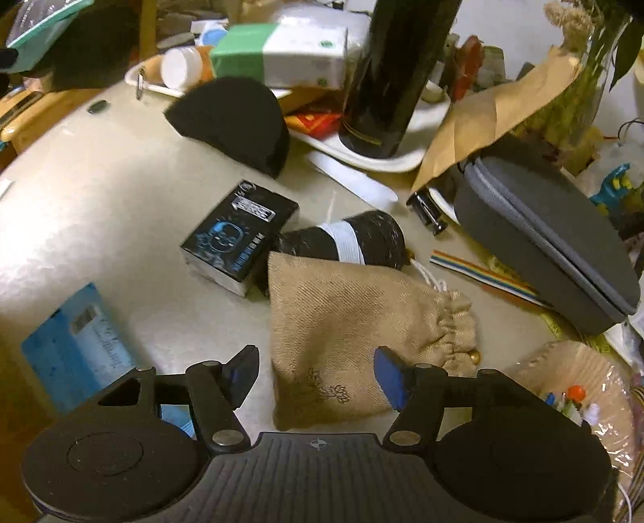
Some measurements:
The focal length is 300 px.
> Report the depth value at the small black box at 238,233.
about 18.4 cm
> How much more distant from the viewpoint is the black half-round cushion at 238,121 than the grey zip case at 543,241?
about 4.7 cm
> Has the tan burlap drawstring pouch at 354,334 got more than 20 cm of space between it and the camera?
no
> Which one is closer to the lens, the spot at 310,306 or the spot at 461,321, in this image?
the spot at 310,306
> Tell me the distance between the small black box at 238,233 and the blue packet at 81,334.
about 12.6 cm
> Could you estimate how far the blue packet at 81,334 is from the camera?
about 14.8 cm
